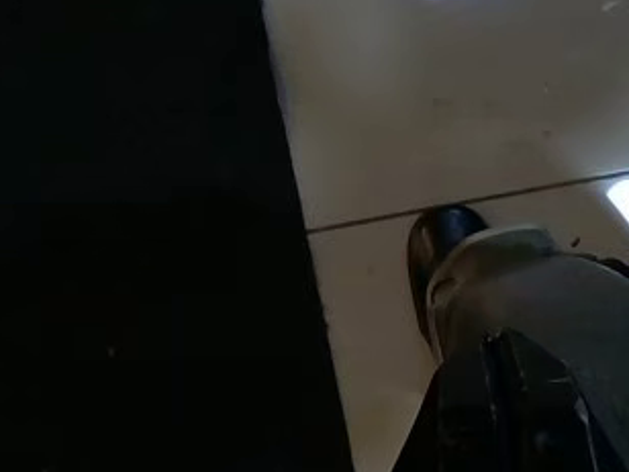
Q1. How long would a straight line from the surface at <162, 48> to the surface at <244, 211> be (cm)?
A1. Roughly 13.5 cm.

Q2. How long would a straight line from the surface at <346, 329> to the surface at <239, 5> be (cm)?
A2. Roughly 26.1 cm.

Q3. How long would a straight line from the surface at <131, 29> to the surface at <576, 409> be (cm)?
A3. Roughly 61.2 cm.

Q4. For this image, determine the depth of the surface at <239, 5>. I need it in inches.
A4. Roughly 25.4 in.

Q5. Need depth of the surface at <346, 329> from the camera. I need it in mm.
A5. Roughly 658 mm.

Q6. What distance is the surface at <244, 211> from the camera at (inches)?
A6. Roughly 25.7 in.

